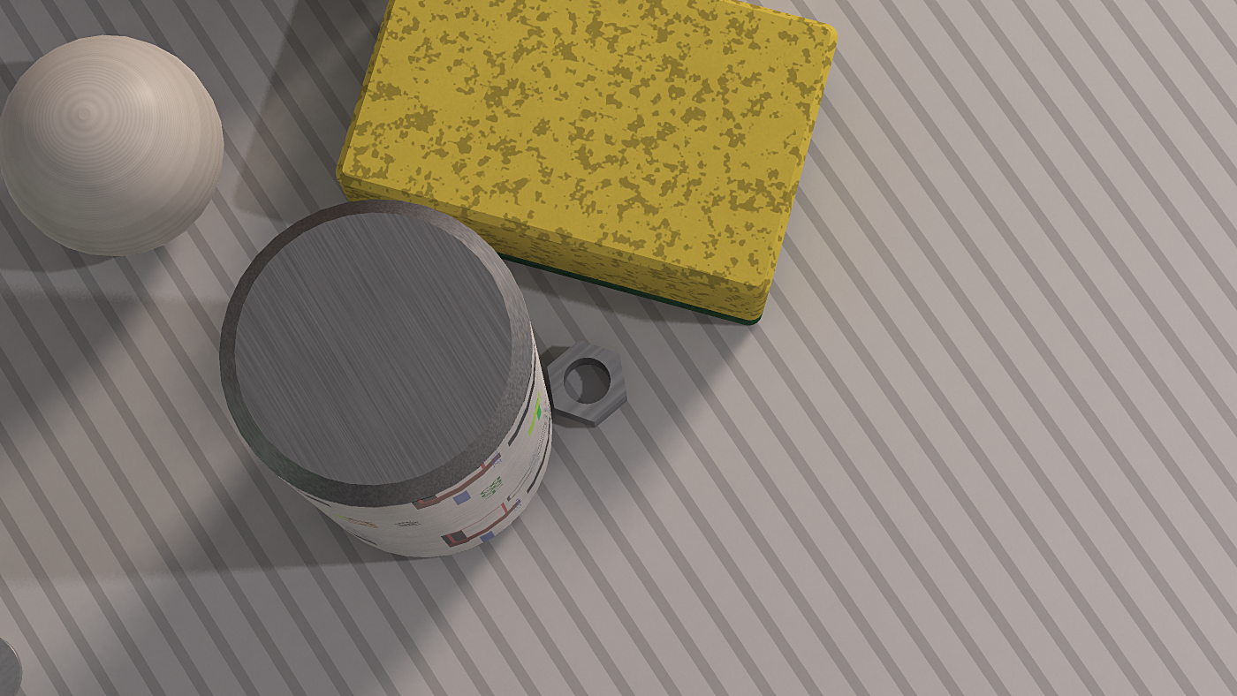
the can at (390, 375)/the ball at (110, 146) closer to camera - the can
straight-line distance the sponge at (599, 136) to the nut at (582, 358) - 60 mm
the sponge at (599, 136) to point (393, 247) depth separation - 90 mm
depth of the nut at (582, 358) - 561 mm
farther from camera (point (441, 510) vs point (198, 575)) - point (198, 575)
